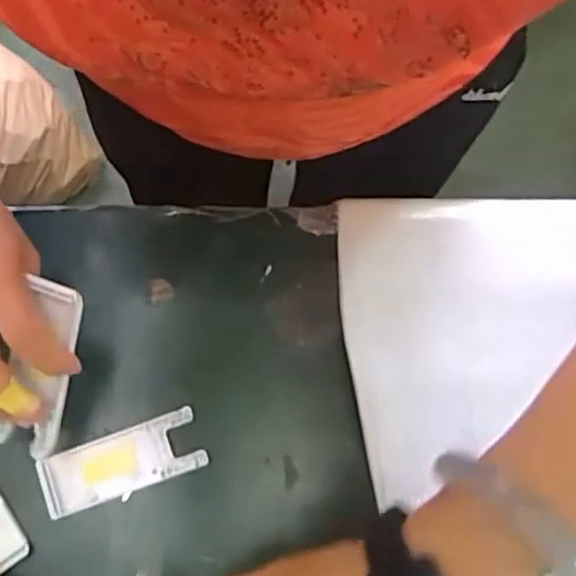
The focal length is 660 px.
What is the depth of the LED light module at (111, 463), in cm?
43.0
